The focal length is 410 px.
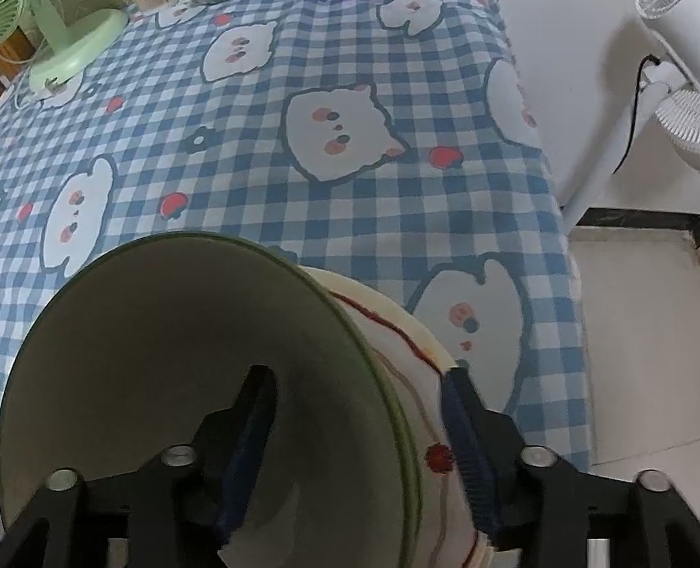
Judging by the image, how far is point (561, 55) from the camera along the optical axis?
1.731 ft

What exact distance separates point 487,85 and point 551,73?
41.9 cm

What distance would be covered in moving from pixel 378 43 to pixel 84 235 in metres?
0.298

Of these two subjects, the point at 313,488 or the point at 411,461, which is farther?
the point at 313,488

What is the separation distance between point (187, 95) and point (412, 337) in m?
0.306

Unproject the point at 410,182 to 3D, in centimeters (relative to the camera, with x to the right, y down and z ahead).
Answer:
(3.8, -6.5, 25.4)

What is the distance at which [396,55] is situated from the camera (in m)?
0.313

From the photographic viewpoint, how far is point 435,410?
14.8 cm

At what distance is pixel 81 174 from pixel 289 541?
0.339 m

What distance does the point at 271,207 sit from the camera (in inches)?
10.16

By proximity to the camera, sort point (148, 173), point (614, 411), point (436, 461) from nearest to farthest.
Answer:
point (436, 461) → point (148, 173) → point (614, 411)

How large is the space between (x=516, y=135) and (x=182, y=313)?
0.812ft

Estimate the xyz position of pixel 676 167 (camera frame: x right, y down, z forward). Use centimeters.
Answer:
(79.2, -27.7, 73.4)

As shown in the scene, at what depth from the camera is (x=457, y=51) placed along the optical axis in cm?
30.1

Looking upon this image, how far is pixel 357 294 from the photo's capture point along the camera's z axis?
17.4 centimetres

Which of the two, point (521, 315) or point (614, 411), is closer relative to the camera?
point (521, 315)

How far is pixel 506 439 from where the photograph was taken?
0.266 ft

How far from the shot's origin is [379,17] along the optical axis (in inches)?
13.23

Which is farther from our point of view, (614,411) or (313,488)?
(614,411)

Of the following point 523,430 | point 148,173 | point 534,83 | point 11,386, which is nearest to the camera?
point 11,386

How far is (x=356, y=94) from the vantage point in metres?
0.295

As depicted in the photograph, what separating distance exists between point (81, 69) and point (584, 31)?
2.378 ft

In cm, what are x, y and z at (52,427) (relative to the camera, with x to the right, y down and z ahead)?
(-9.4, 4.6, 9.9)
